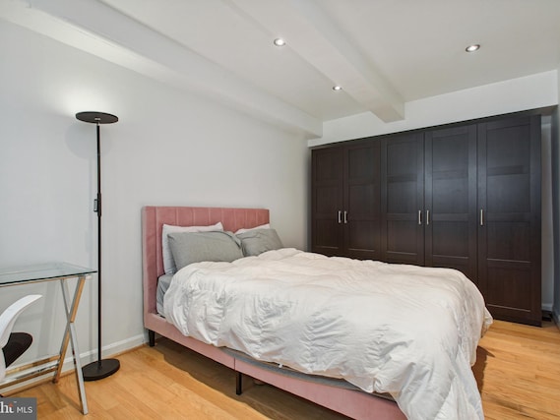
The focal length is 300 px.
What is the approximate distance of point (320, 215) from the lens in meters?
4.52

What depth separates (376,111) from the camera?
377 centimetres

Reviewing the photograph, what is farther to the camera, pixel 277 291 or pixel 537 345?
pixel 537 345

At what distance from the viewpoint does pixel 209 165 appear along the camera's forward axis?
333cm

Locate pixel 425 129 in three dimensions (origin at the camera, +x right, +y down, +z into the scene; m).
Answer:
(1.77, -0.98, 3.60)

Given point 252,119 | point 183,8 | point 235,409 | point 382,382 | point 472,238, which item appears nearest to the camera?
point 382,382

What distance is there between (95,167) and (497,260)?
156 inches

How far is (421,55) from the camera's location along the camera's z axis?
9.18ft

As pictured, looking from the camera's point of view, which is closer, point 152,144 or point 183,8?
point 183,8

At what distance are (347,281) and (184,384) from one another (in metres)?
1.32

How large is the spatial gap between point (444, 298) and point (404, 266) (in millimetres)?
941

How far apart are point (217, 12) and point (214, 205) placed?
1849mm

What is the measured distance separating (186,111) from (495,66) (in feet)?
10.5

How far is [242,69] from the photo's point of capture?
9.97ft

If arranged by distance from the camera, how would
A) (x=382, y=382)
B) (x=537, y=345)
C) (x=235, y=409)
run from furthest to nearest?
(x=537, y=345) → (x=235, y=409) → (x=382, y=382)

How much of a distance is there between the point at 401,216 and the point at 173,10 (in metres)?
3.18

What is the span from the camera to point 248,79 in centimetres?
327

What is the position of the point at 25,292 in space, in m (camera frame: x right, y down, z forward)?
(-1.72, 0.56, 2.04)

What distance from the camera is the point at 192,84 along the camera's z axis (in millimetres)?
2848

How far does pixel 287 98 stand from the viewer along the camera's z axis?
384 cm

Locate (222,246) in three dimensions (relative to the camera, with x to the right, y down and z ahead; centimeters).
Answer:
(-54, 34, 281)

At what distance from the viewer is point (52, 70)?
2.19 m

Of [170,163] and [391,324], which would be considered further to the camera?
[170,163]
